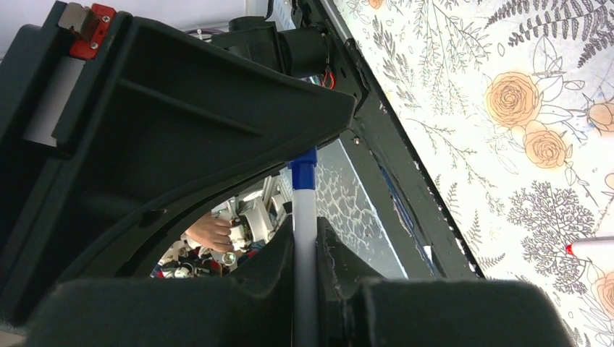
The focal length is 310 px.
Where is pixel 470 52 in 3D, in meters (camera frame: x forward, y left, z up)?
(0.238, -0.123, 0.096)

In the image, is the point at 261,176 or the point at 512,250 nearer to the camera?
the point at 261,176

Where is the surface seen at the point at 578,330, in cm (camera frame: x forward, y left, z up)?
(22.8, -19.7, -11.2)

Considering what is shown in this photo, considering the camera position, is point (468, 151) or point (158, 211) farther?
point (468, 151)

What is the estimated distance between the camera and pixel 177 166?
0.342ft

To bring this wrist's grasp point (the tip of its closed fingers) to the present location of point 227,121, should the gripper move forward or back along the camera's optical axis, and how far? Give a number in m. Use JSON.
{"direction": "back", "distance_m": 0.041}

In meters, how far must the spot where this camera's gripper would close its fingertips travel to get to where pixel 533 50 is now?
0.181

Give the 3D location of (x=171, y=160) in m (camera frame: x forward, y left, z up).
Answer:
(0.104, 0.046, 0.006)

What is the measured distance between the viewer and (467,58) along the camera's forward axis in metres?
0.241

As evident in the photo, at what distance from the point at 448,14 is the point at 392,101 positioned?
0.347ft

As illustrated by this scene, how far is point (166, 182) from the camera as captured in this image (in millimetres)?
102

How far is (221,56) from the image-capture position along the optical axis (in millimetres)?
110

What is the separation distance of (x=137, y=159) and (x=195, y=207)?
1.12 inches

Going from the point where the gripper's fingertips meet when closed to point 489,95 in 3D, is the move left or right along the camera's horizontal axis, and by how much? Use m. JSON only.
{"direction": "right", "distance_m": 0.136}

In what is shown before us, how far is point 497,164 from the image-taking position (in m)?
0.247

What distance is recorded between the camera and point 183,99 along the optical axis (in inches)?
4.25

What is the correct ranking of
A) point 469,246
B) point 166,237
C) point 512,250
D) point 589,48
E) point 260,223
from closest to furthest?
point 166,237 < point 589,48 < point 512,250 < point 469,246 < point 260,223

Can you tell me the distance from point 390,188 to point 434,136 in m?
0.103

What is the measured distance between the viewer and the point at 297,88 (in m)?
0.117

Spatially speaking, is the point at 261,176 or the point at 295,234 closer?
the point at 295,234

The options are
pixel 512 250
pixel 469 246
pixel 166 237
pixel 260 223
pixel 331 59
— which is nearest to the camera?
pixel 166 237

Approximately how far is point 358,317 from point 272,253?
0.060 m

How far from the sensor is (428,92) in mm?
288

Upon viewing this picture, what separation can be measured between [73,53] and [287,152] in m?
0.073

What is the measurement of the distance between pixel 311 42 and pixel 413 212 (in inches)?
9.57

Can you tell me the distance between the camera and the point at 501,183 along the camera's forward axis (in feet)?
0.815

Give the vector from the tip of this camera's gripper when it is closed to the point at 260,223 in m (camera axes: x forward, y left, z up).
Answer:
(0.902, 0.166, -0.139)
